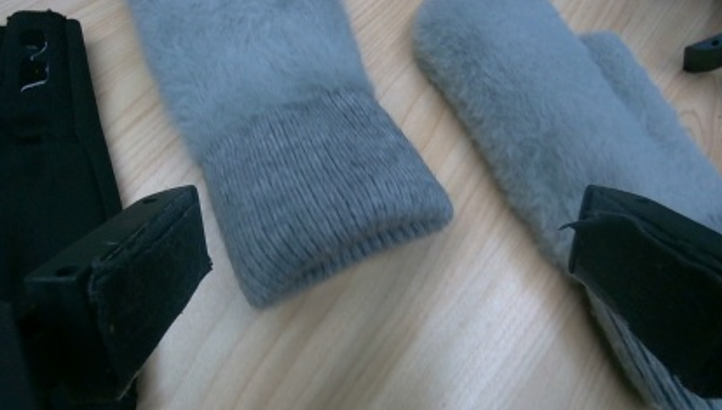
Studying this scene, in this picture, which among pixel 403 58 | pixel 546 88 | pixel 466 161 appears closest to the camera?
pixel 546 88

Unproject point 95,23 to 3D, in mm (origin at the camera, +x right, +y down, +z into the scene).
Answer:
(-138, -94, 196)

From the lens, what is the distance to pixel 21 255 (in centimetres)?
13.8

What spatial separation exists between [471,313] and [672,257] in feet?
0.324

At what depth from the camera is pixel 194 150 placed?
15.8 cm

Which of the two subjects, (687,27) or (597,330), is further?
(687,27)

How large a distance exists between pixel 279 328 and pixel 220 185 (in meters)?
0.059

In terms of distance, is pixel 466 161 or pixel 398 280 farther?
pixel 466 161

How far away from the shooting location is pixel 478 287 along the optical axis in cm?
15.8

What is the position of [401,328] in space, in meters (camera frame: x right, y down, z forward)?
(0.016, 0.049, 0.149)

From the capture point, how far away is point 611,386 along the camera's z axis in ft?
0.482

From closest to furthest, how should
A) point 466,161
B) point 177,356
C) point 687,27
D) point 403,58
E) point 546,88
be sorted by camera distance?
point 177,356 → point 546,88 → point 466,161 → point 403,58 → point 687,27

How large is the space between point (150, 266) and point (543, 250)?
6.04 inches

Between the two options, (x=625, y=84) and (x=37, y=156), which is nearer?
(x=37, y=156)

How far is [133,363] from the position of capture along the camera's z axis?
2.41 inches

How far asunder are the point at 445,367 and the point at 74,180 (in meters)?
0.165

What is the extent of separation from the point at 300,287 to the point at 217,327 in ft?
0.117

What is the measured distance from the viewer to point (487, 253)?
0.539ft

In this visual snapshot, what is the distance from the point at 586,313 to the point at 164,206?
0.164 meters

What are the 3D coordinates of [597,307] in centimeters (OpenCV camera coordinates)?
(9.5, 4.1, 15.0)

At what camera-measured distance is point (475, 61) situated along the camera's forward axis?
17.1 cm

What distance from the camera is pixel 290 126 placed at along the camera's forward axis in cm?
14.3

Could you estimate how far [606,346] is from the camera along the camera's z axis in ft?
0.502
